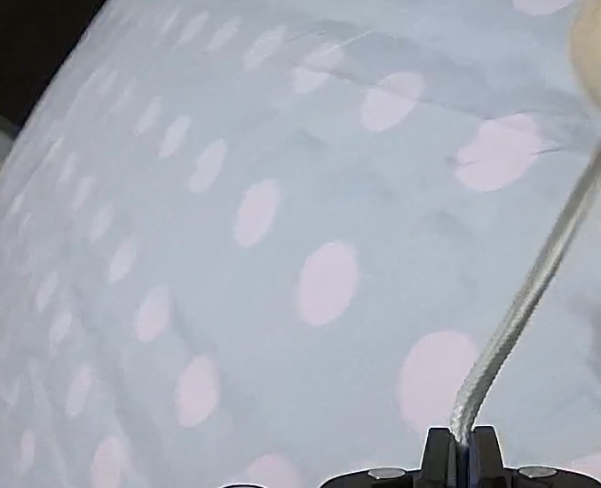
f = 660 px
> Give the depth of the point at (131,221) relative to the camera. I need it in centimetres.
91.0
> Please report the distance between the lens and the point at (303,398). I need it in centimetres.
53.5
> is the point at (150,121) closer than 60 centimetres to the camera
no
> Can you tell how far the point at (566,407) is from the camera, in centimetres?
37.7
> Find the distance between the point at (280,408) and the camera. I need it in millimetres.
549
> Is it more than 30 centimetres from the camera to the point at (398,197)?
yes
